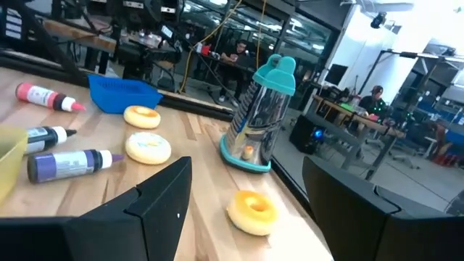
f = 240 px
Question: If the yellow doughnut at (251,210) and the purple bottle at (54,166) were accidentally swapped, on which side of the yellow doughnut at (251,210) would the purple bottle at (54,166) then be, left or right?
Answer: right

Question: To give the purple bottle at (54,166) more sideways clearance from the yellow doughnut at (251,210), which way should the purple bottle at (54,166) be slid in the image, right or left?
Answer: left

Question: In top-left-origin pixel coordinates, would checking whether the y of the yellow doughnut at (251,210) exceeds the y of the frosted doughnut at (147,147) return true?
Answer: yes

